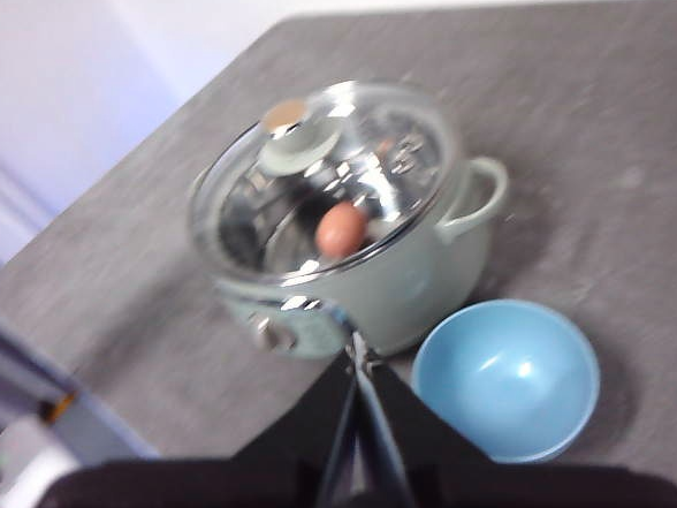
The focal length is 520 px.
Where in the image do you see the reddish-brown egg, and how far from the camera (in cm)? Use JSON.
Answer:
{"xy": [340, 230], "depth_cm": 45.5}

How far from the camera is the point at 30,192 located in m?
1.43

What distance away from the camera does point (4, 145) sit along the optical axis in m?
1.35

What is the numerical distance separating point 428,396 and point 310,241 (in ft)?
0.68

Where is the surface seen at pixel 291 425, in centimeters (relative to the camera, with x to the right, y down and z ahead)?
(-0.8, 3.0, 8.9)

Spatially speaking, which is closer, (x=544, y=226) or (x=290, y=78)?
(x=544, y=226)

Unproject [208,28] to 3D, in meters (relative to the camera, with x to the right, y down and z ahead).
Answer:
(-0.293, -0.513, 1.203)

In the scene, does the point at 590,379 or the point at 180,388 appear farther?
the point at 180,388

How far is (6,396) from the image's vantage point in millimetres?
1566

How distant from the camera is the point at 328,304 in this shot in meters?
0.37

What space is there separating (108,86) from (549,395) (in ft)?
4.57

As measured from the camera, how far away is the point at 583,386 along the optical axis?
0.33 metres

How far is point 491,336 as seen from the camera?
1.282ft

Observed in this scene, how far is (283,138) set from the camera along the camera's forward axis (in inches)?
15.06

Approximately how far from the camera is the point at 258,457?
7.8 cm

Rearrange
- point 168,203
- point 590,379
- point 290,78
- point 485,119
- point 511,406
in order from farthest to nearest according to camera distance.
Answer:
point 290,78 > point 168,203 > point 485,119 > point 511,406 > point 590,379

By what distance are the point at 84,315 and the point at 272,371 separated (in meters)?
0.30

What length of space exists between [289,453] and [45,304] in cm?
72.5
